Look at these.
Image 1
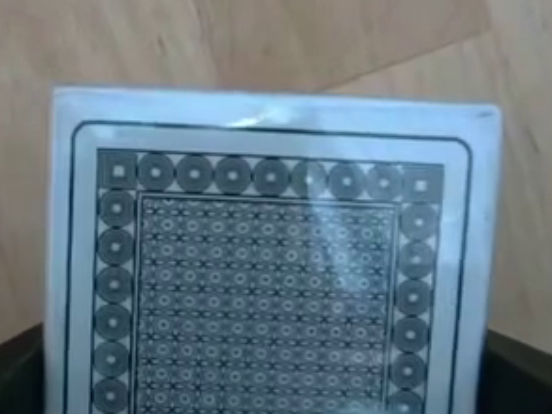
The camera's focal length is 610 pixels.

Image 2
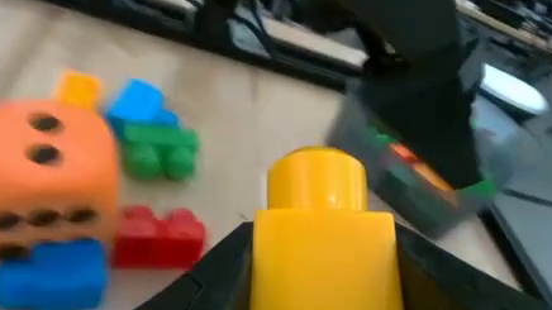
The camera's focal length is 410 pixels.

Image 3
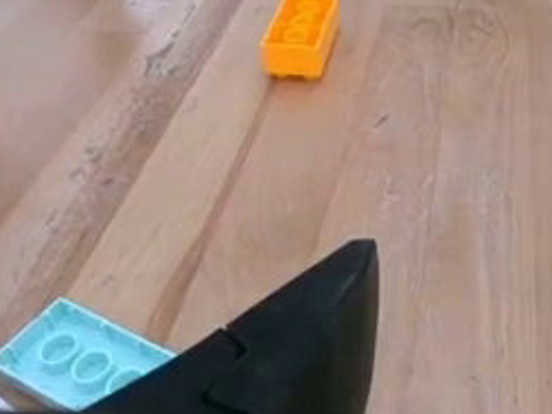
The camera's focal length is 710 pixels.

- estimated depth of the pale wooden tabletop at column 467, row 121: 358 mm
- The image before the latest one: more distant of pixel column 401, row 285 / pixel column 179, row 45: Pixel column 179, row 45
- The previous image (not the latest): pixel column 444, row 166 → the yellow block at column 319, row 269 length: 85 mm
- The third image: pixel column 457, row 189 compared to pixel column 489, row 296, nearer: Pixel column 489, row 296
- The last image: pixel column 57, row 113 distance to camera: 405 mm
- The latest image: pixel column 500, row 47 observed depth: 404 mm
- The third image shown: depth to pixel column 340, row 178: 339 mm
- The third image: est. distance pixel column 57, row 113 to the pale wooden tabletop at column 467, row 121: 215 mm
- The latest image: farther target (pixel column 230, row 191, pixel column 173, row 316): Pixel column 230, row 191
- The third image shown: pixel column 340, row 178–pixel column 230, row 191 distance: 51 mm
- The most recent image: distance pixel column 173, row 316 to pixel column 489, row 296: 123 mm
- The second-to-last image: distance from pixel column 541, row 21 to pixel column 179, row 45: 2618 mm
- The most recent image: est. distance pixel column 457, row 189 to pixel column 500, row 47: 129 mm
